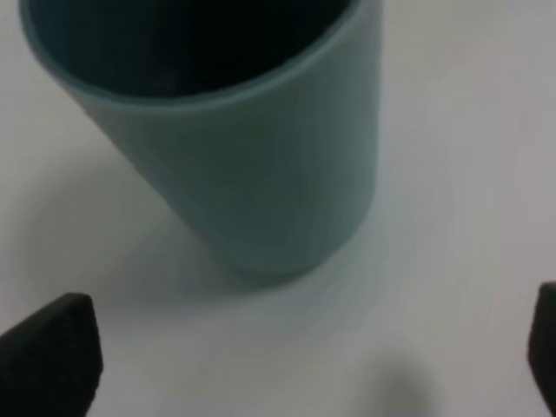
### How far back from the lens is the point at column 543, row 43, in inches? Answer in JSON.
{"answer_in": 7.2}

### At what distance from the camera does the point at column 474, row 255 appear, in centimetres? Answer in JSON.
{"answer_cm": 15.2}

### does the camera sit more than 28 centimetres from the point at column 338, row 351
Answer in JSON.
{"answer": false}

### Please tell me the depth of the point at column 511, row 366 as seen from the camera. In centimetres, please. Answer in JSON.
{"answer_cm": 11.2}

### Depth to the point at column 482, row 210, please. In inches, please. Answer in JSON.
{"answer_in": 6.2}

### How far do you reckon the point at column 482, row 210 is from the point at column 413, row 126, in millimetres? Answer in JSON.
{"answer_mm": 36}

